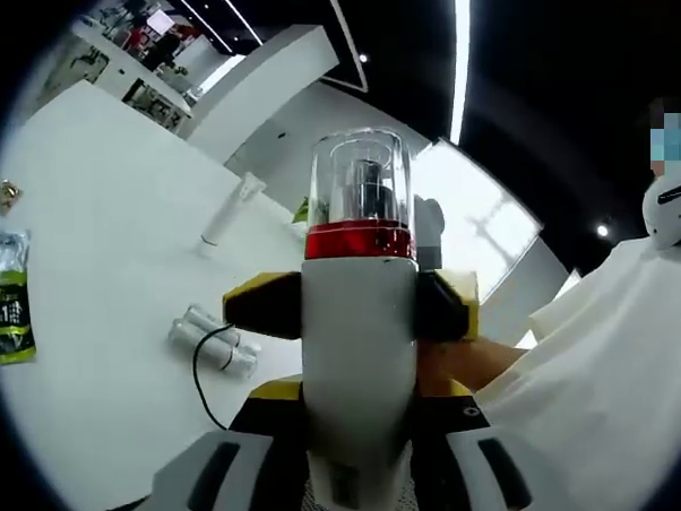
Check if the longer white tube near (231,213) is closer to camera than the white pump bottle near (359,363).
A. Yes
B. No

B.

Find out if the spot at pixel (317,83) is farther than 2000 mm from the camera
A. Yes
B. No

A.

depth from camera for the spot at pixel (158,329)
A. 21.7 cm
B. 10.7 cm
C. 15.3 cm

A.

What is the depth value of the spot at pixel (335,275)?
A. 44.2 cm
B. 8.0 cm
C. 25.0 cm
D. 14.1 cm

B.

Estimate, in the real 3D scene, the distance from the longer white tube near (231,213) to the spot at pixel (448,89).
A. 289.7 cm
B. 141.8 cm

A.

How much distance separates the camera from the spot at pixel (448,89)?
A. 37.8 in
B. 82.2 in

B.

